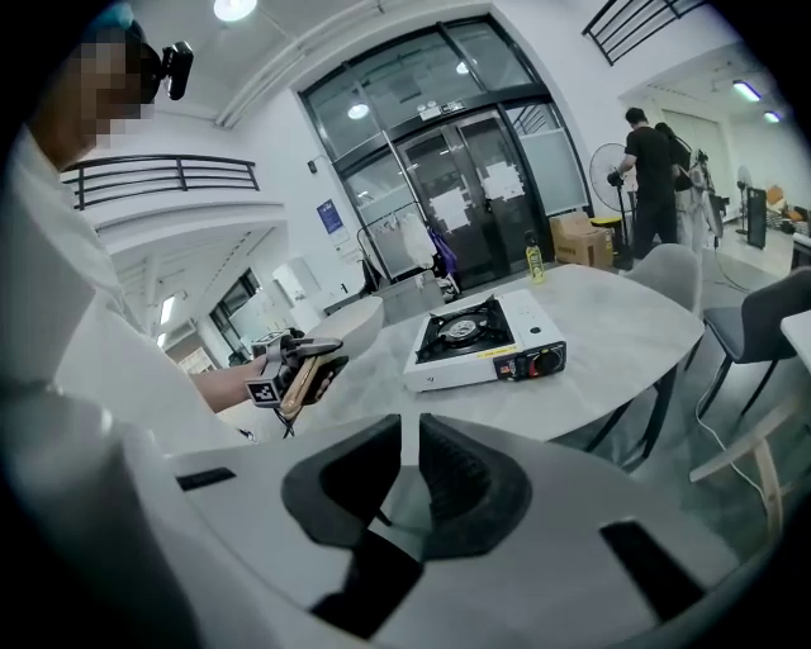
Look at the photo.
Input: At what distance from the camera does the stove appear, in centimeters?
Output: roughly 36.7 cm
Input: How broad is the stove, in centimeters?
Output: roughly 30.5 cm
